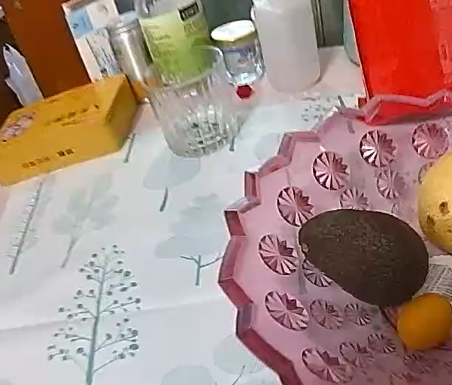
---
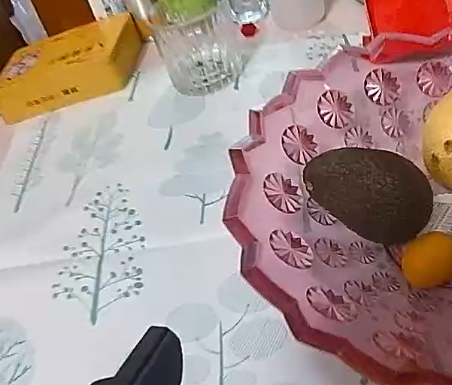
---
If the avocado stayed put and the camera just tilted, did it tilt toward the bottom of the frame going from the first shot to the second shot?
yes
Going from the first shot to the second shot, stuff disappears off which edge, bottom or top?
top
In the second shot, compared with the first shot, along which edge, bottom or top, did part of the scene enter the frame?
bottom
